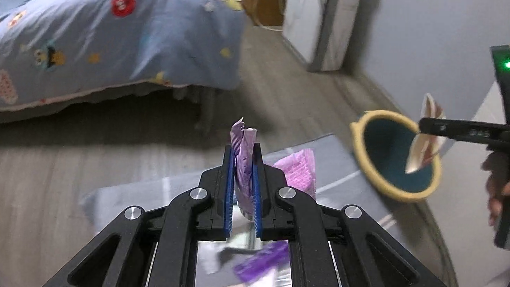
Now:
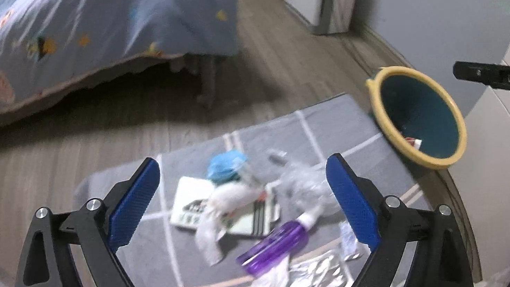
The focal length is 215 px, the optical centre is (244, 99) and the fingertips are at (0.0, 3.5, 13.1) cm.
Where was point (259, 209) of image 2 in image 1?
[253, 229]
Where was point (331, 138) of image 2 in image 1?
[316, 173]
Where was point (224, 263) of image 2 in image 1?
[221, 272]
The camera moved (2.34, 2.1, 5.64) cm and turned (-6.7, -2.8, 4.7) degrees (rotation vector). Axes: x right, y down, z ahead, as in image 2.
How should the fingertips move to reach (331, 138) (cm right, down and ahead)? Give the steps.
Same point in image 1: (316, 173)
Lens distortion: small
Without the rotation = (316, 173) rotated by (6.7, 2.8, -4.7) degrees = (330, 141)
Parallax in y = 141 - 138 = 3 px, too small to triangulate
Depth ≈ 33.2 cm
Right of the camera ≈ 14.6 cm
Down from the camera ≈ 6.5 cm
Offset = (right, down, depth) - fingertips = (14.6, 6.5, 33.2) - (0.0, 3.5, 13.1) = (14.6, 3.0, 20.1) cm
Is that point where the fingertips would close? no
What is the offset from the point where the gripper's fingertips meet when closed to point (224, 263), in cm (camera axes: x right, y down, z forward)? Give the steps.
Same point in image 1: (221, 272)
Lens distortion: too large to triangulate
Depth ≈ 21.3 cm
Right of the camera ≈ -2.6 cm
Down from the camera ≈ 20.9 cm
Offset = (right, down, depth) - fingertips = (-2.6, 20.9, 21.3) - (0.0, 3.5, 13.1) = (-2.6, 17.4, 8.2) cm
Is that point where the fingertips would close? no
